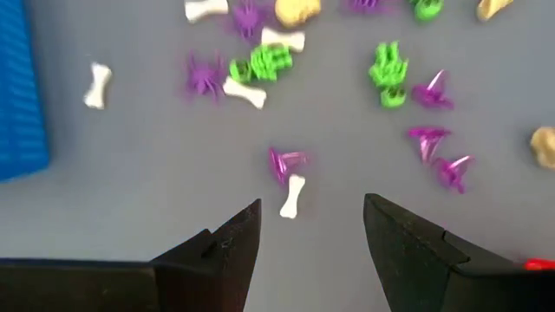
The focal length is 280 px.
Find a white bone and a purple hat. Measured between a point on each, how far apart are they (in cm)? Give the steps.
White bone: at (291, 195), depth: about 16.2 cm
Purple hat: at (284, 162), depth: about 16.1 cm
Gap in the image plane: about 2.0 cm
Depth gap = 16.2 - 16.1 = 0.1 cm
Total distance = sqrt(gap in the image plane^2 + depth gap^2) = sqrt(2.0^2 + 0.1^2) = 2.0 cm
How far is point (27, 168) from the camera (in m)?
0.15
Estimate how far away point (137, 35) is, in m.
0.17
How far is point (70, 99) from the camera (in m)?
0.17
